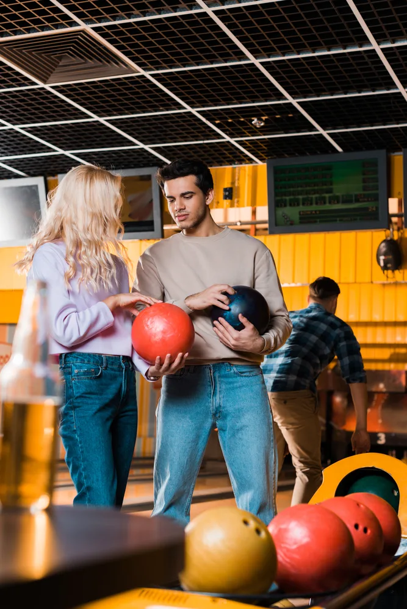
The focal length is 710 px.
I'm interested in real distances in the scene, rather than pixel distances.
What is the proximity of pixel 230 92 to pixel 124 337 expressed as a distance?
294 centimetres

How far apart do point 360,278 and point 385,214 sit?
1.55 m

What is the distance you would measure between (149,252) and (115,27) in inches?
69.0

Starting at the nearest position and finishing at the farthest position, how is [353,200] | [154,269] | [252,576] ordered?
[252,576] < [154,269] < [353,200]

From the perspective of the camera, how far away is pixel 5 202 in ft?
22.9

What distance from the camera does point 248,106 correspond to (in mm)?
5156

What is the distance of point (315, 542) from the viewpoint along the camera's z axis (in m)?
1.44

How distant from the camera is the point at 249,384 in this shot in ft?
8.82

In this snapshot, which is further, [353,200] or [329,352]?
[353,200]

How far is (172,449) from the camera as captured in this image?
2672 mm

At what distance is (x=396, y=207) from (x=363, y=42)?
230 cm

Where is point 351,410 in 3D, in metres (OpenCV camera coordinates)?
(1.55, 1.11, 7.47)

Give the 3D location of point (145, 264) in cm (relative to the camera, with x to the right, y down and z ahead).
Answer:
(-24, -16, 292)

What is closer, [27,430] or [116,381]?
[27,430]

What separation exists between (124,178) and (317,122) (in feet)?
6.18

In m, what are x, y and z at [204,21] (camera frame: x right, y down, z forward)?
(0.00, -1.54, 3.87)

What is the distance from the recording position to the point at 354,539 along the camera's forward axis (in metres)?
1.61

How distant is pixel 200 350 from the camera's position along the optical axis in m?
2.72

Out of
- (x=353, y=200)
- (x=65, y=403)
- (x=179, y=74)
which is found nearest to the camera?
(x=65, y=403)

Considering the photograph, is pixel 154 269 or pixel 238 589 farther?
pixel 154 269

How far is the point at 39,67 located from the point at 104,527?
4.40 meters

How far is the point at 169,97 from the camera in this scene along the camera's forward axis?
506 cm

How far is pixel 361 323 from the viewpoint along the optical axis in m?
8.34
